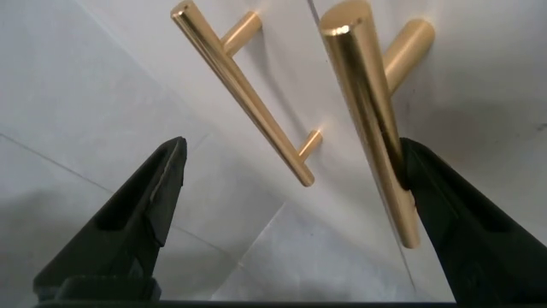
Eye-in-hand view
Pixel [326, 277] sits 69.8 centimeters from the camera.
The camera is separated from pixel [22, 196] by 42.9 centimeters.
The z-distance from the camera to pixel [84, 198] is 48.6 centimeters.
